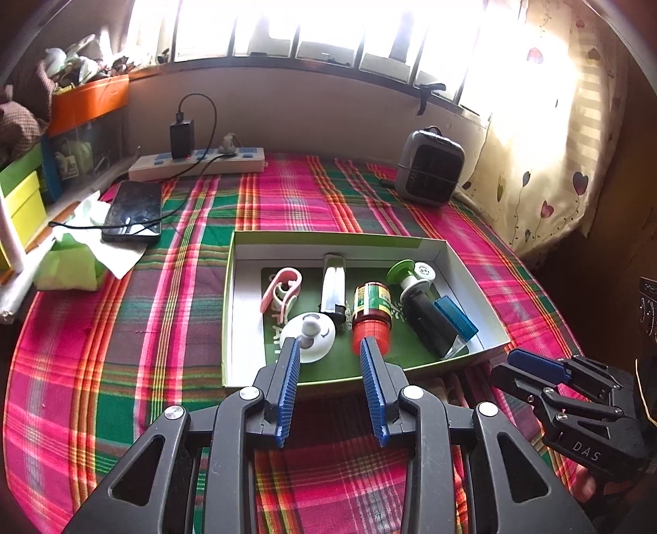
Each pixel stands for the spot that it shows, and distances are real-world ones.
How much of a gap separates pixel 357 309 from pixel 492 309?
14.3 cm

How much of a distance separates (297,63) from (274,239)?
1.459 feet

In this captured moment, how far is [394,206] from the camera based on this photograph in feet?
1.321

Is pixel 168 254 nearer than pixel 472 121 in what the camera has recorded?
Yes

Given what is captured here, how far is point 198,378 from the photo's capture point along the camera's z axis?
0.505ft

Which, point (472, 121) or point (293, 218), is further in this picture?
point (472, 121)

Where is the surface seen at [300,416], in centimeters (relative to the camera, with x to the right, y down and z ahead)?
(-1.9, 9.3, 15.3)

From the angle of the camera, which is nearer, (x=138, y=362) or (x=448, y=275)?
(x=138, y=362)

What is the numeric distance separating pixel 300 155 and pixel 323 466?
0.552 m

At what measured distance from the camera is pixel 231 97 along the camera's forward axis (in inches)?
16.12

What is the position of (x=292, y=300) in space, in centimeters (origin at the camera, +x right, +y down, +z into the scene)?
(-2.8, 1.7, 20.2)

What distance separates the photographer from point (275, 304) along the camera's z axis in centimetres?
20.4

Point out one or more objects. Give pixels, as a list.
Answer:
- box [472,349]

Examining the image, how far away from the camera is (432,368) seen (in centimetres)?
16.3

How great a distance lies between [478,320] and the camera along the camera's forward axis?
23.2 centimetres

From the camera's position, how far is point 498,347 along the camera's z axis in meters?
0.186

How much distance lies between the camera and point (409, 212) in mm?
398

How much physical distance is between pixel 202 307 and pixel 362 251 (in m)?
0.170
